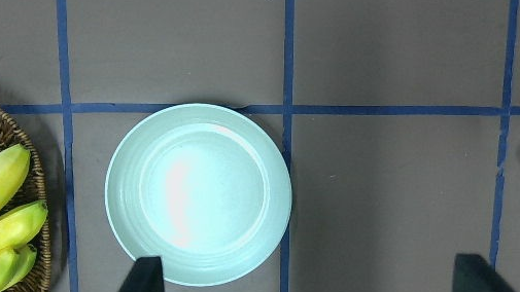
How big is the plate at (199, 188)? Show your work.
Real span ≈ 19.5 cm
Edge pixels: (105, 194), (290, 194)
Span in the image = 290 − 105 = 185 px
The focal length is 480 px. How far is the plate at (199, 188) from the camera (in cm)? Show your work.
Distance = focal length × real span ÷ span in the image = 480 × 19.5 ÷ 185 = 50.6 cm
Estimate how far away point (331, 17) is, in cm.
50.9
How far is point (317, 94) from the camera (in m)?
0.520
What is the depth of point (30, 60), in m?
0.510
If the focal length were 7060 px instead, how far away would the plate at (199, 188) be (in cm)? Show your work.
Distance = focal length × real span ÷ span in the image = 7060 × 19.5 ÷ 185 = 744.2 cm
